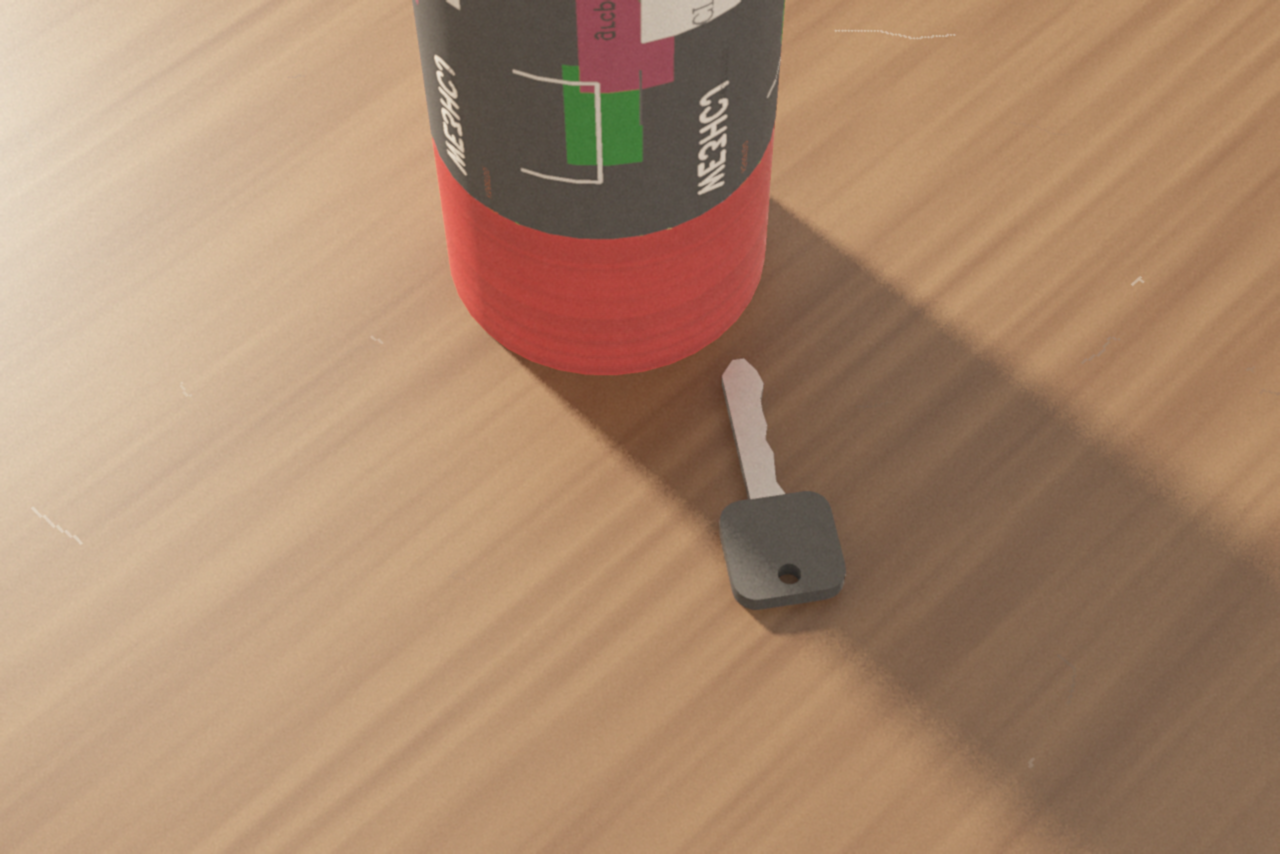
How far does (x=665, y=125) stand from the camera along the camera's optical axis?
30.8cm

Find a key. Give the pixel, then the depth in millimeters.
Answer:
(773, 516), 342 millimeters

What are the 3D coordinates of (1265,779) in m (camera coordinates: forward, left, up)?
(0.320, -0.100, -0.056)

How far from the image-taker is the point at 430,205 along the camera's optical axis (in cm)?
38.4

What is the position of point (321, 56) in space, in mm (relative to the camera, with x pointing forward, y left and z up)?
(405, 65, 75)

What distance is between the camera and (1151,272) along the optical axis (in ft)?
1.23

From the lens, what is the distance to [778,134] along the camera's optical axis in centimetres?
39.3

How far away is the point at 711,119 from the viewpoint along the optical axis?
31.3cm

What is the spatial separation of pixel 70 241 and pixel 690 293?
0.12 m

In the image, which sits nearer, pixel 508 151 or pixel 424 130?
pixel 508 151

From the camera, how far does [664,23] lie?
28.9 cm

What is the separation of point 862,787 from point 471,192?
0.12 meters

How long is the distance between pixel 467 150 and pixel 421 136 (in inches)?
2.85

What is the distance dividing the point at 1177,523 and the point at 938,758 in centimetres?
6.2

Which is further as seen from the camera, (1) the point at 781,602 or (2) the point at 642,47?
(1) the point at 781,602

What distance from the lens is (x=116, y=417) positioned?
1.176ft

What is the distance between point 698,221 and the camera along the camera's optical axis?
333 mm

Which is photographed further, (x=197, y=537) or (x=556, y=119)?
(x=197, y=537)
